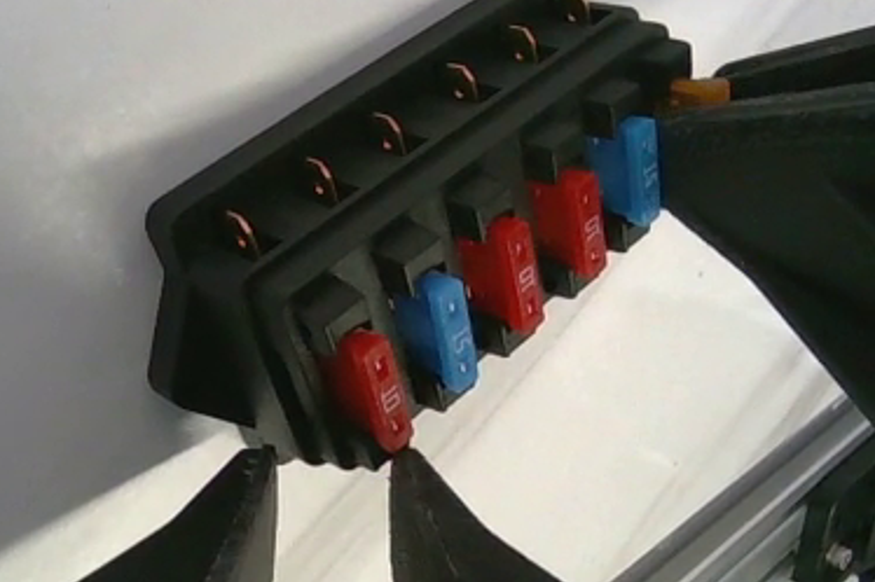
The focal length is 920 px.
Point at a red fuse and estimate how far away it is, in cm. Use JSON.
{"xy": [501, 272], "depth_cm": 13.6}
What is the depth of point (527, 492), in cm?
23.2
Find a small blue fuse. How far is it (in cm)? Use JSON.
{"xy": [625, 162], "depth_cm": 14.6}
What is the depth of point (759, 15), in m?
0.223
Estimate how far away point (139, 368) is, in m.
0.143
